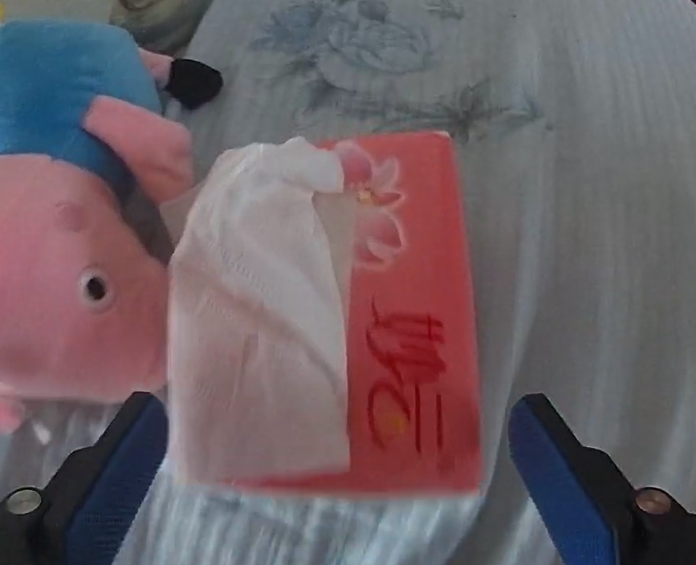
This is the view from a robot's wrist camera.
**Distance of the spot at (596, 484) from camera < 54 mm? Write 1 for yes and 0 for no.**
0

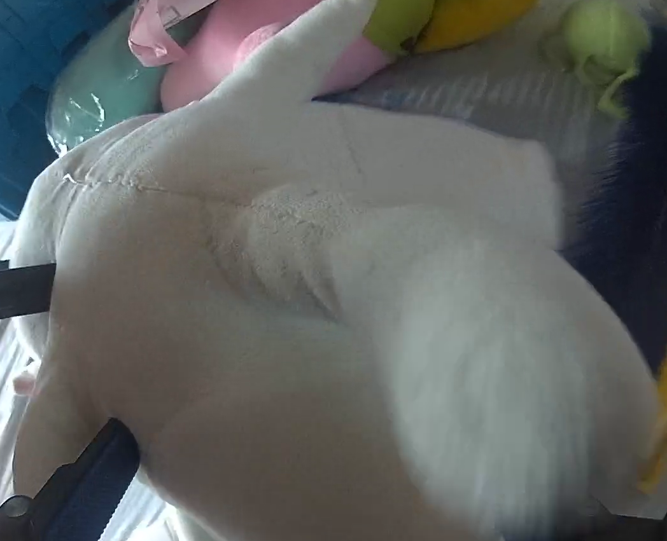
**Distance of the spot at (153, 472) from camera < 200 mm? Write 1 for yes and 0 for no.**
1

